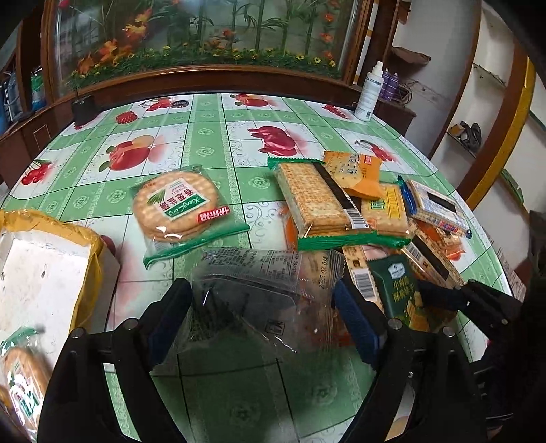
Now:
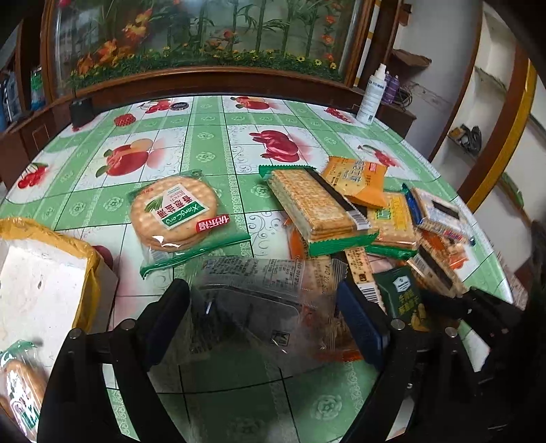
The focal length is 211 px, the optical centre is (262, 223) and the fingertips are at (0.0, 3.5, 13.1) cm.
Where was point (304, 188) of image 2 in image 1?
[306, 182]
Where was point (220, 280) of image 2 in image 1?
[218, 270]
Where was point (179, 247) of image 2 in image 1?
[181, 238]
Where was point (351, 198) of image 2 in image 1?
[348, 190]
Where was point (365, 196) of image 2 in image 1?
[361, 188]
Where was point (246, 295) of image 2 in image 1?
[243, 284]
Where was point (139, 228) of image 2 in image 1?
[142, 220]
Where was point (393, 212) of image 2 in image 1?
[387, 202]
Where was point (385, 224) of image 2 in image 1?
[379, 214]
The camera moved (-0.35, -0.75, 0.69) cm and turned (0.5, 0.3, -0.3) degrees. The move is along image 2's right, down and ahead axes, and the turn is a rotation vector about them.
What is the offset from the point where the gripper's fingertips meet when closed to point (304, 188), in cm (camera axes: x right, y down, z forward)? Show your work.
Same point in image 1: (306, 182)
Lens distortion: small
With the camera's turn undone = (306, 182) rotated by (-0.5, -0.3, 0.3) degrees = (305, 184)
Parallax in y = 184 − 188 = -4 px, too small to triangulate
Estimated depth ≈ 15.9 cm
Right of the camera = (x − centre x) × depth ÷ focal length = (304 − 262) × 15.9 ÷ 211 = 3.2 cm
Down from the camera = (y − centre y) × depth ÷ focal length = (188 − 223) × 15.9 ÷ 211 = -2.6 cm
From the fingertips = (right, down, depth) − fingertips = (3.2, -2.6, 15.9) − (0.0, 3.5, 13.1) = (3.2, -6.1, 2.8) cm
If I closed now, would that point be between the fingertips? no
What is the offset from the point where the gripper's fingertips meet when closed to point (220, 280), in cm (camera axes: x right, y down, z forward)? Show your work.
Same point in image 1: (218, 270)
Lens distortion: too large to triangulate
Estimated depth ≈ 12.0 cm
Right of the camera = (x − centre x) × depth ÷ focal length = (220 − 262) × 12.0 ÷ 211 = -2.4 cm
Down from the camera = (y − centre y) × depth ÷ focal length = (280 − 223) × 12.0 ÷ 211 = 3.2 cm
From the fingertips = (right, down, depth) − fingertips = (-2.4, 3.2, 12.0) − (0.0, 3.5, 13.1) = (-2.4, -0.3, -1.1) cm
If I closed now, would that point be between the fingertips? maybe
